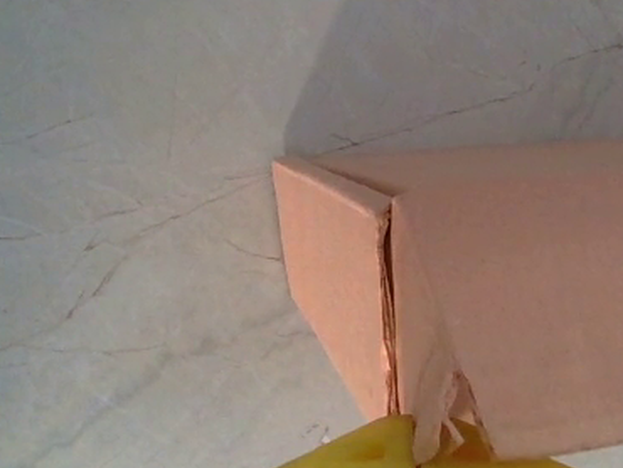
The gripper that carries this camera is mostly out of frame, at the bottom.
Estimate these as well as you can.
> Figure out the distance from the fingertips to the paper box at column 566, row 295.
0.031 meters
